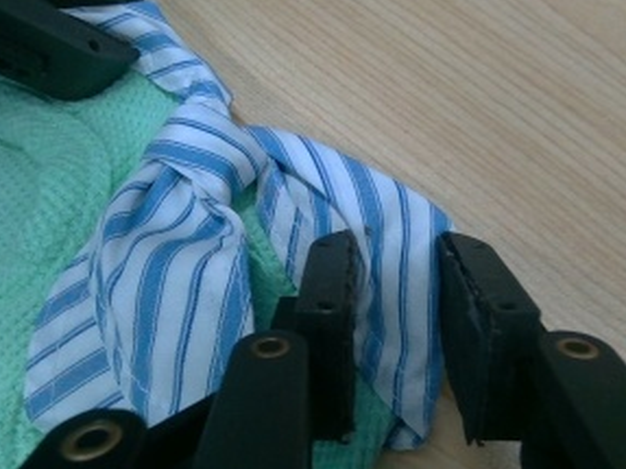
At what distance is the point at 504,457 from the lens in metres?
0.096

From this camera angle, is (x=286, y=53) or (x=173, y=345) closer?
(x=173, y=345)

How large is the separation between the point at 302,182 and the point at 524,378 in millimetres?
58

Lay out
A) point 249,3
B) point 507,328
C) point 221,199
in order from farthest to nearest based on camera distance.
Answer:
point 249,3 > point 221,199 > point 507,328

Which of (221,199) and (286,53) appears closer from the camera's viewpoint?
(221,199)

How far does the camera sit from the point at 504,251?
0.110 metres

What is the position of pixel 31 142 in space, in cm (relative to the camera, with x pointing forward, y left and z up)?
(13.5, 7.5, 2.5)

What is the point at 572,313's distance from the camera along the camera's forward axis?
10.3 cm

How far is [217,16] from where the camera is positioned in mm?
146

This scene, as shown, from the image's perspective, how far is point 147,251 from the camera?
0.309ft

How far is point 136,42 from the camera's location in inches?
5.34

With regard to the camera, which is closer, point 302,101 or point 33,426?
point 33,426

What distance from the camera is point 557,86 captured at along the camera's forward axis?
12.2 cm

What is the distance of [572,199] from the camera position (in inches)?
4.39

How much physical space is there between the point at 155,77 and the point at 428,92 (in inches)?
2.97

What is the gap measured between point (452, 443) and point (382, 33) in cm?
10.9

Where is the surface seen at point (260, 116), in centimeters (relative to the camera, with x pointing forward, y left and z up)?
(13.2, 1.4, 3.2)

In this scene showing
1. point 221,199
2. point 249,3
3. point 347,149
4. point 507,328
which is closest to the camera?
point 507,328

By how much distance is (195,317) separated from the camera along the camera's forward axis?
8.6 centimetres

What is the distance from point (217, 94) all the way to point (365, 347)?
81 millimetres

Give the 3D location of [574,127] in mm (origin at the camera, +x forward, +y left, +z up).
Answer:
(117, -68, 28)

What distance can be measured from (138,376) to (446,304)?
57mm
